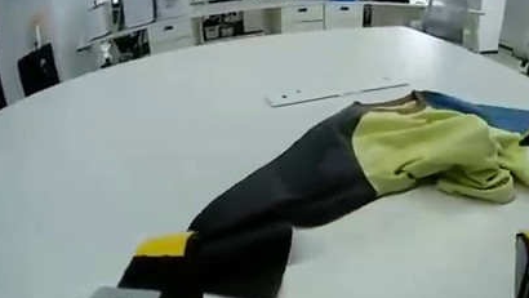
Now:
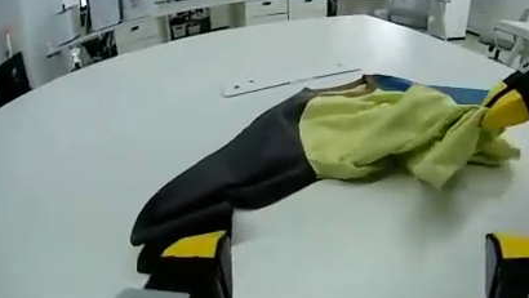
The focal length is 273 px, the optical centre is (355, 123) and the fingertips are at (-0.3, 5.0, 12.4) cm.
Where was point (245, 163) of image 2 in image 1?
[300, 178]
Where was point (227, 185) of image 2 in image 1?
[284, 201]
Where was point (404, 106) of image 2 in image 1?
[456, 125]
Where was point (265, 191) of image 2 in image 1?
[325, 209]
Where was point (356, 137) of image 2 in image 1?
[410, 154]
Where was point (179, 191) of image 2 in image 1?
[231, 206]
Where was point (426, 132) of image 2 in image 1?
[477, 152]
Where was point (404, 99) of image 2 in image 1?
[455, 119]
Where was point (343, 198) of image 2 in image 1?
[397, 213]
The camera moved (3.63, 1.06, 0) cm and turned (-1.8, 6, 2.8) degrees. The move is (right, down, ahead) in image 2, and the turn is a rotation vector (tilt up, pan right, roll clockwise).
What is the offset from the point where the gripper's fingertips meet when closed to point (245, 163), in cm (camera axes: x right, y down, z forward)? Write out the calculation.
Match in image 1: (300, 178)
Lens distortion: too large to triangulate
Estimated depth ≈ 28.9 cm
Right of the camera ≈ -12.4 cm
Down from the camera ≈ 4.5 cm
From the fingertips = (right, down, depth) - fingertips = (-12.4, 4.5, 28.9) - (-0.3, 5.0, 12.4) = (-12.1, -0.5, 16.5) cm
Between the fingers? no
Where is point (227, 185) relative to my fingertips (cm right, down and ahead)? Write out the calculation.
Match in image 1: (284, 201)
Lens distortion: too large to triangulate
Estimated depth ≈ 24.9 cm
Right of the camera ≈ -12.9 cm
Down from the camera ≈ 6.2 cm
From the fingertips = (right, down, depth) - fingertips = (-12.9, 6.2, 24.9) - (-0.3, 5.0, 12.4) = (-12.6, 1.2, 12.5) cm
Between the fingers? no
